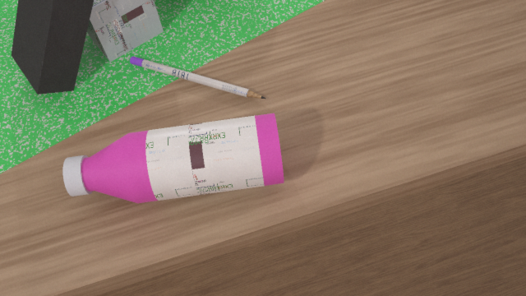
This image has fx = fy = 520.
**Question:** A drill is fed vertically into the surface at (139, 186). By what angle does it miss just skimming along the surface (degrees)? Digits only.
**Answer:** 28

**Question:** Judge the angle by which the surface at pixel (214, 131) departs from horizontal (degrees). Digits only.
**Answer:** 12

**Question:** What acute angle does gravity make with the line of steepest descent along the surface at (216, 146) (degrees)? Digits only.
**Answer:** 74

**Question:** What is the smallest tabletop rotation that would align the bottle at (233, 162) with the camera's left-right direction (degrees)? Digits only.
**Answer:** 7

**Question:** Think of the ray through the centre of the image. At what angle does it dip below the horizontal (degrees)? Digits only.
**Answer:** 58

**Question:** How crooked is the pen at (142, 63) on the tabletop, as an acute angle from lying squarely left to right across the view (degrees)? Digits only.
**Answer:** 22

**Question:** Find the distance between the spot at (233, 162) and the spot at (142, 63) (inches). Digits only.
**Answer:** 7

